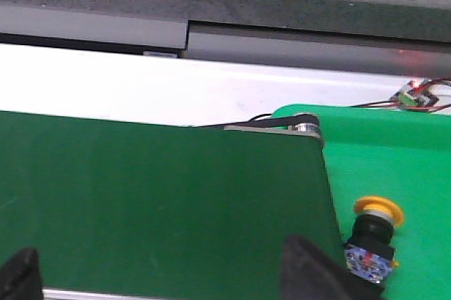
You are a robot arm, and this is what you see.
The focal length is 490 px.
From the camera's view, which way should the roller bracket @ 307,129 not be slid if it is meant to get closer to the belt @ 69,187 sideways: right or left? right
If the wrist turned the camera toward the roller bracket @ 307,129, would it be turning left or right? right
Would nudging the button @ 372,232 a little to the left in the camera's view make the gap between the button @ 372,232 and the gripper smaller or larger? smaller
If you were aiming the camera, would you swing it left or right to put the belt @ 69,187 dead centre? left
